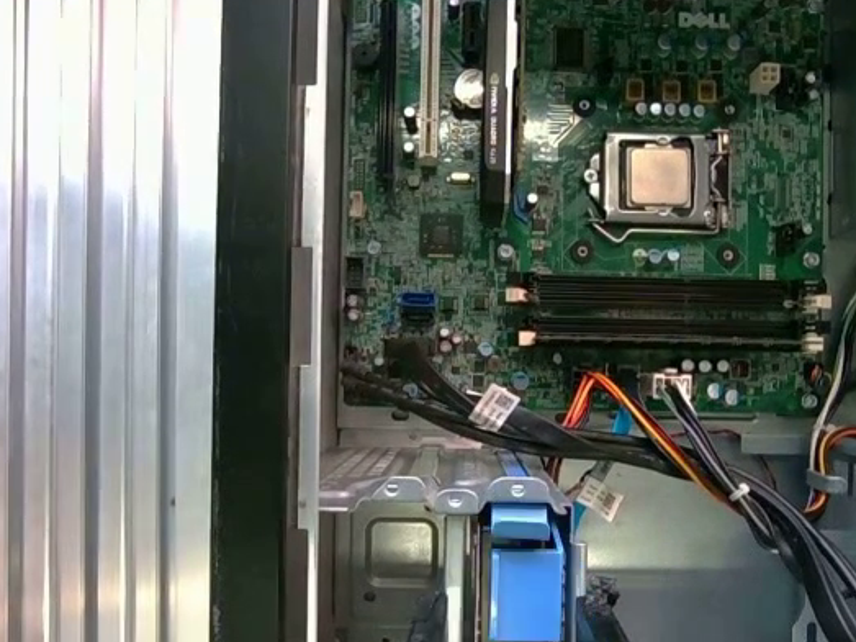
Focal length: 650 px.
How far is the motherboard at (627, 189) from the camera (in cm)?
33.4
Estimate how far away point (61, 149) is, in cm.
33.8
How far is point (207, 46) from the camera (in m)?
0.340
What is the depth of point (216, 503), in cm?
16.7
